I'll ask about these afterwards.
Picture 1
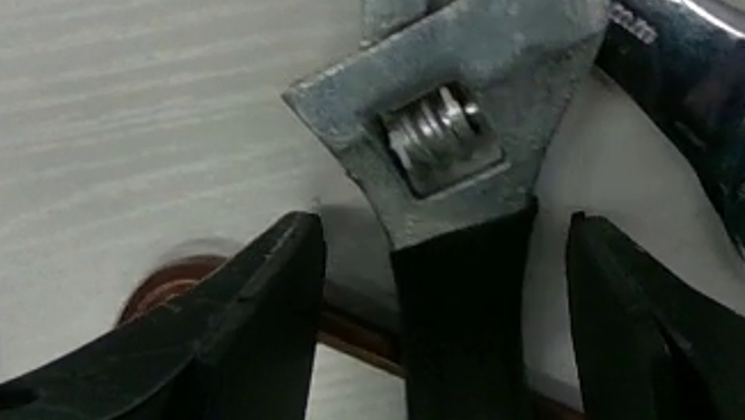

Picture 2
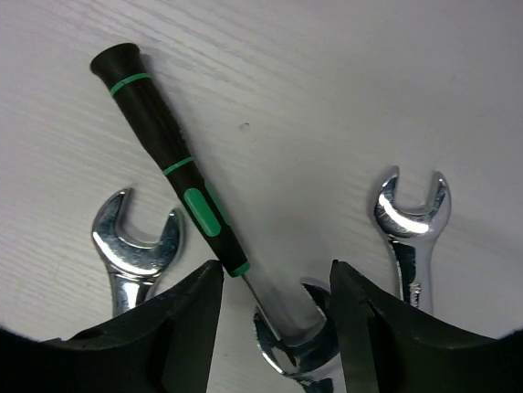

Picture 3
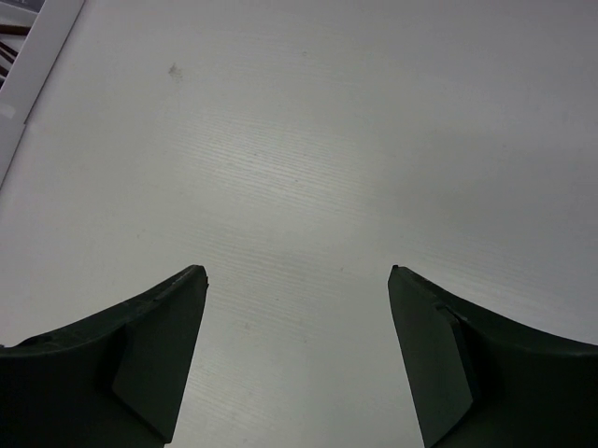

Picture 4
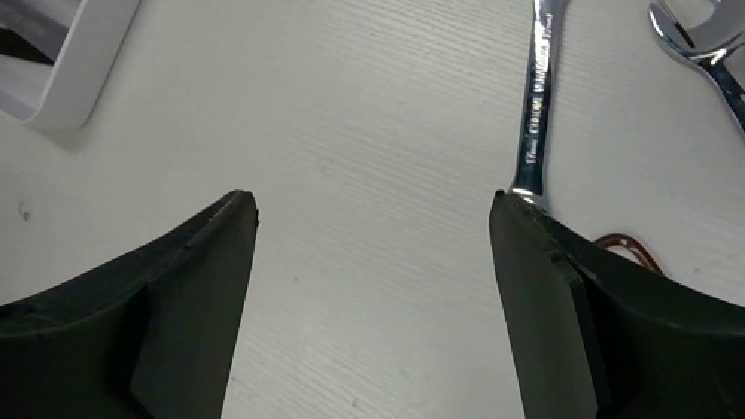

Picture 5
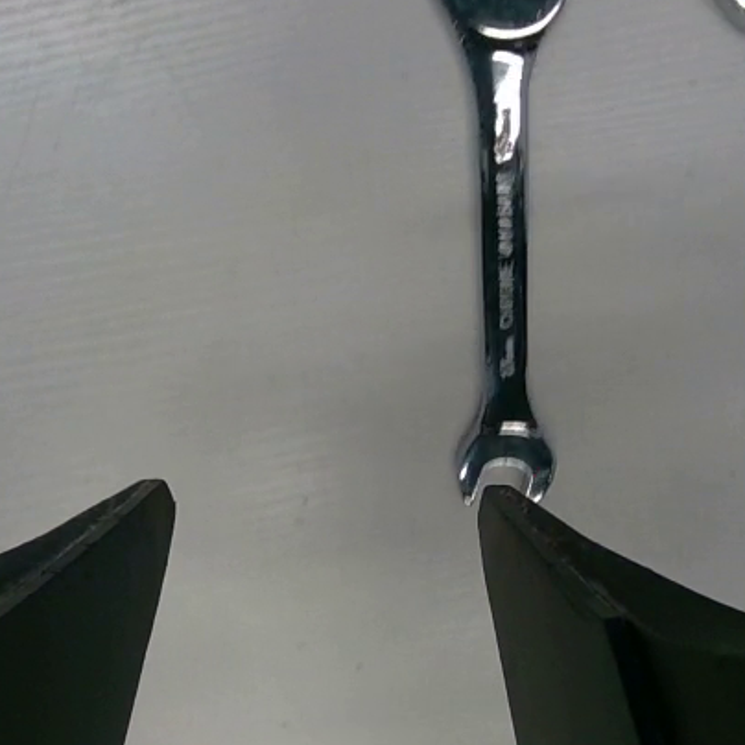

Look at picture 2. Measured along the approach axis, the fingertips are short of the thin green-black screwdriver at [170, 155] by three centimetres.
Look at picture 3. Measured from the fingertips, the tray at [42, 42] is forty-four centimetres away.
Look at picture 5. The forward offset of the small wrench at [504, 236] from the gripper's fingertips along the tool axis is ten centimetres.
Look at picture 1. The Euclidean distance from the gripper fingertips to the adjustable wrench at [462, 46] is four centimetres.
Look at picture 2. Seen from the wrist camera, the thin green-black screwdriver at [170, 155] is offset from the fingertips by four centimetres left.
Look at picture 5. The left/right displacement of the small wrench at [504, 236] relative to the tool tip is five centimetres right.
